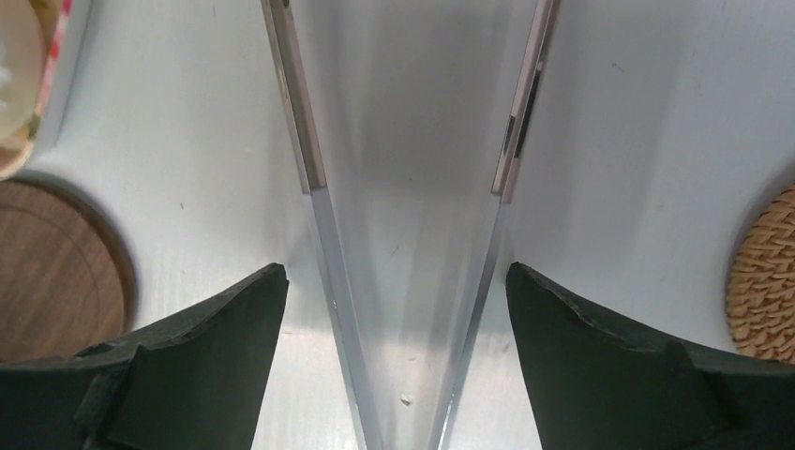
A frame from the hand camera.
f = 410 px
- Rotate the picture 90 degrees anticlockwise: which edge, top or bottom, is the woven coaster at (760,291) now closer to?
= top
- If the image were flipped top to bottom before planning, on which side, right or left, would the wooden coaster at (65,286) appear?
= left
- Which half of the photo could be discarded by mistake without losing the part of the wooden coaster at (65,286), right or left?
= right
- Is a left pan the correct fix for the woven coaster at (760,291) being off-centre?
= no
